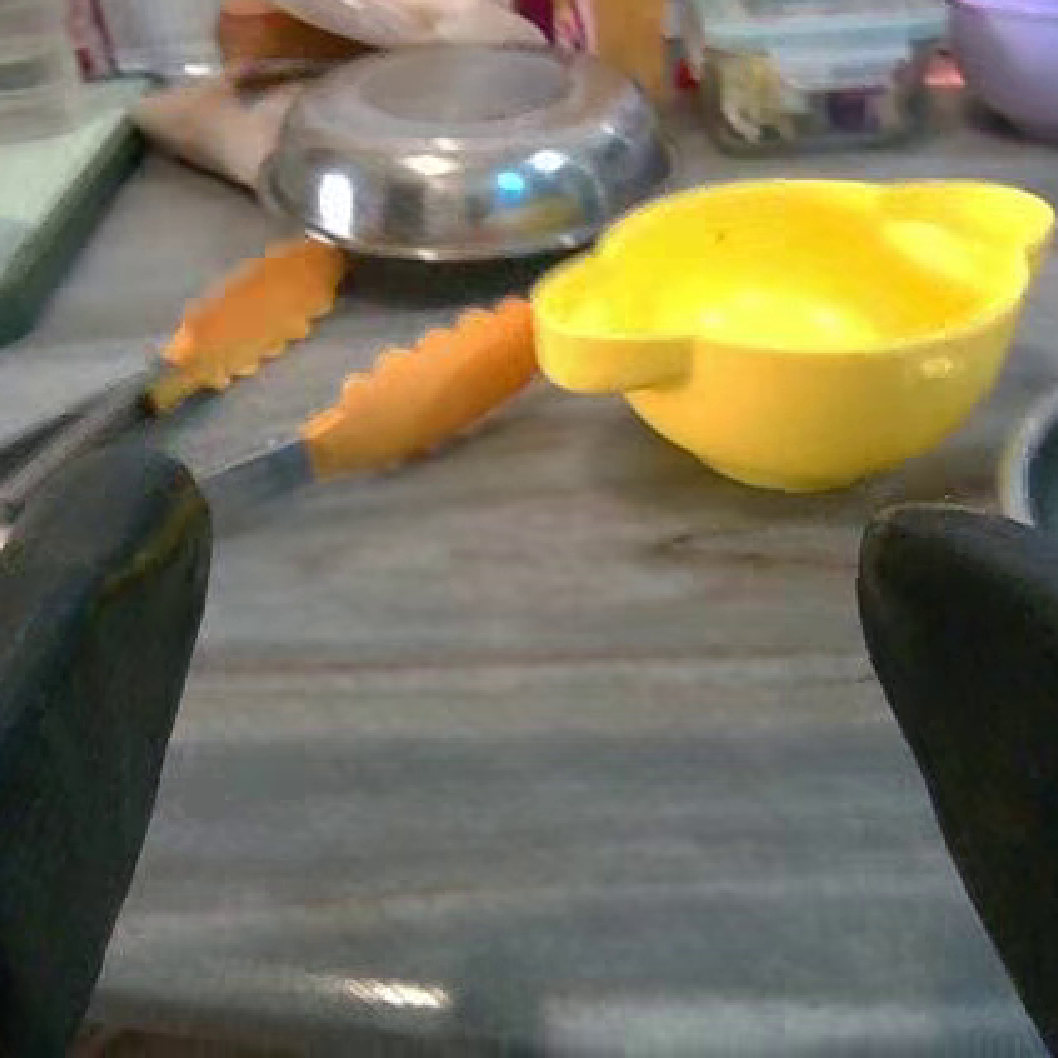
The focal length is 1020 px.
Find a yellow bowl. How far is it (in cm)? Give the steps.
Pixel: (824, 381)
Edges: (536, 335), (1011, 335)
Apparent span = 1011 - 536 = 475 px
Actual span: about 10.5 cm
Depth = focal length * actual span / apparent span = 1020 * 10.5 / 475 = 22.5 cm
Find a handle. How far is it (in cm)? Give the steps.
Pixel: (423, 393)
Edges: (403, 351), (445, 439)
Apparent span = sqrt((445 - 403)^2 + (439 - 351)^2) = 98 px
Actual span: about 2.7 cm
Depth = focal length * actual span / apparent span = 1020 * 2.7 / 98 = 28.1 cm
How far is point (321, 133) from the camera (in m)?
0.39
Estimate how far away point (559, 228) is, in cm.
36.8
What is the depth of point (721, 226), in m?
0.30
